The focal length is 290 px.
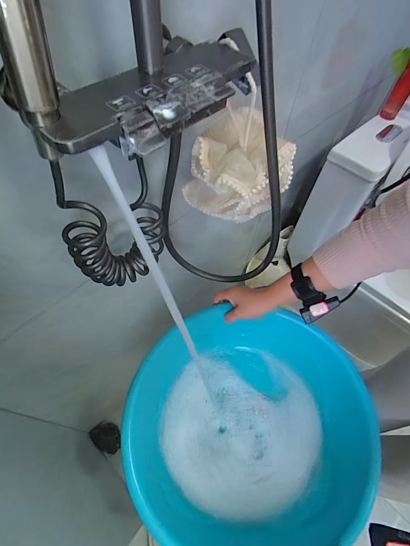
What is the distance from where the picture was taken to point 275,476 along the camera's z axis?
61.2 centimetres

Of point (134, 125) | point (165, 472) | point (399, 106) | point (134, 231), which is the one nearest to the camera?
point (134, 125)

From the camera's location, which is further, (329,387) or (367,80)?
(367,80)

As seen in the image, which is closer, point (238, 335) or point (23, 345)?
point (23, 345)

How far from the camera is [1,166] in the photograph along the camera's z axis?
0.29 metres

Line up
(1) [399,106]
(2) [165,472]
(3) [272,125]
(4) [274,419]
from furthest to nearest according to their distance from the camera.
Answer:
(1) [399,106], (4) [274,419], (2) [165,472], (3) [272,125]

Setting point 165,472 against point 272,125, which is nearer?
point 272,125

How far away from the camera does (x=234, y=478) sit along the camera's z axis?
60.8cm

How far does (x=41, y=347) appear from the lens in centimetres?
52.8

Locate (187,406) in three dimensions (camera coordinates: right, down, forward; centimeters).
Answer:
(-4.1, 31.2, 68.0)

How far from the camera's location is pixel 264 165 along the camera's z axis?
387 millimetres

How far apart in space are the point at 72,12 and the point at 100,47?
3.6cm

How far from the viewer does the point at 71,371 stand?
669 mm

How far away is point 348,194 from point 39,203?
78.4 cm

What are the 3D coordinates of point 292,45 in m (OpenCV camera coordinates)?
(0.170, -0.439, 0.563)

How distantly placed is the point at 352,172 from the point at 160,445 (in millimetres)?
809

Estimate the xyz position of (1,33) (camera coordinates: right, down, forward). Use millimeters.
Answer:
(-121, -143, 174)

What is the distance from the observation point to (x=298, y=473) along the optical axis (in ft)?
2.01

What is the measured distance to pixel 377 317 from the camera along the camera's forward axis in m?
0.99

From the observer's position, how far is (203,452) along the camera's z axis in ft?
2.08

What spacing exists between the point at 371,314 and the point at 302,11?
87.2cm

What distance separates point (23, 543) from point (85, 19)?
565 mm

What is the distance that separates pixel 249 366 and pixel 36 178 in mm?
621
